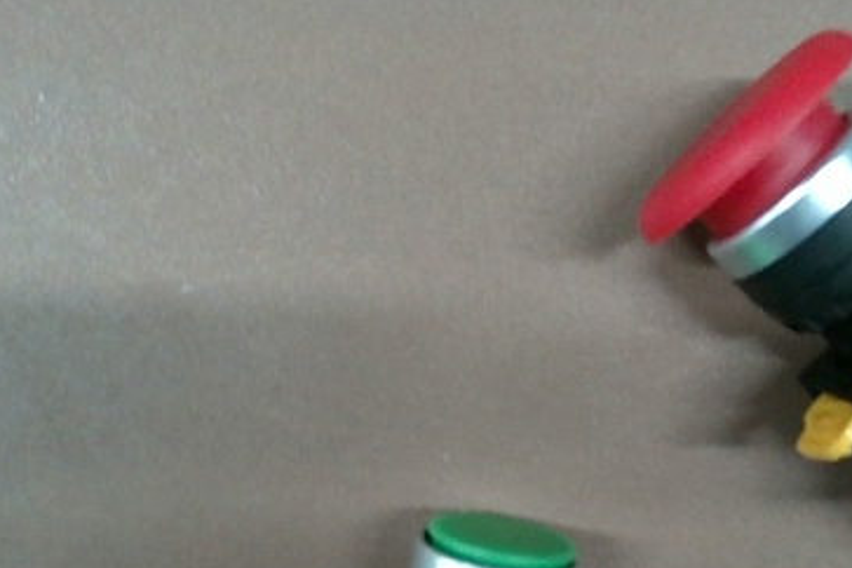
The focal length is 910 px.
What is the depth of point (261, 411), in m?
0.155
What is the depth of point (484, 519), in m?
0.153
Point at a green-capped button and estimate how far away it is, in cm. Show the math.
Pixel: (496, 541)
Edge pixels: (427, 529), (575, 554)
Span in pixels = sqrt((575 - 427)^2 + (554 - 529)^2) = 150 px
True span ≈ 2.3 cm
Depth = focal length * true span / span in pixels = 910 * 2.3 / 150 = 14.0 cm
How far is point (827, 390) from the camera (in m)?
0.133
